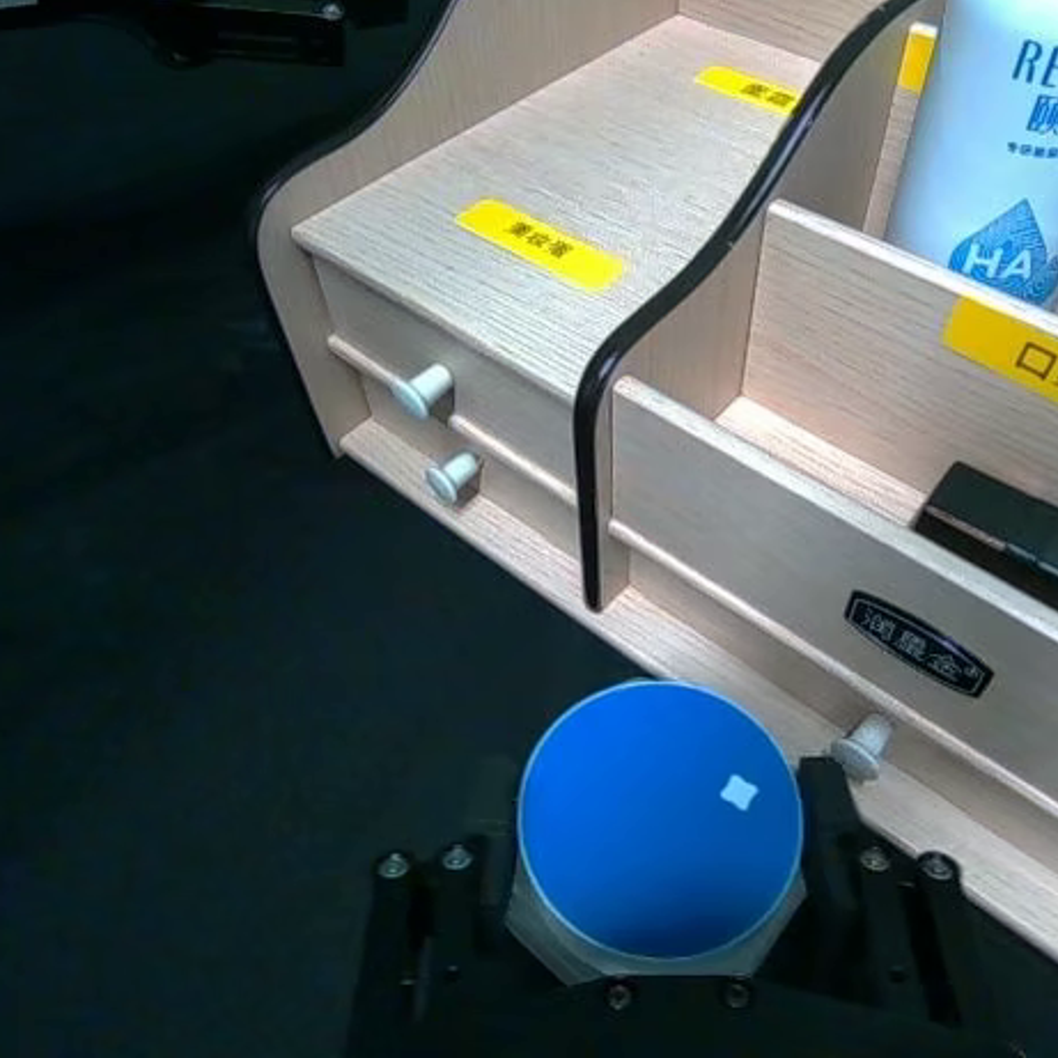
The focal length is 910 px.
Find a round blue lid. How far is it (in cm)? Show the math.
Position in the image: (659, 799)
Edge pixels: (660, 682), (660, 958)
Size in the image = 958 - 682 = 276 px
Physical size: about 5.1 cm
Depth = focal length * physical size / size in the image = 910 * 5.1 / 276 = 16.8 cm
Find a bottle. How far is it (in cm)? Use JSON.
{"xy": [1052, 58], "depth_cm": 16.1}
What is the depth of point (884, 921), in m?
0.129
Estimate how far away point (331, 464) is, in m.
0.295
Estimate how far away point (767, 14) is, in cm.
29.9
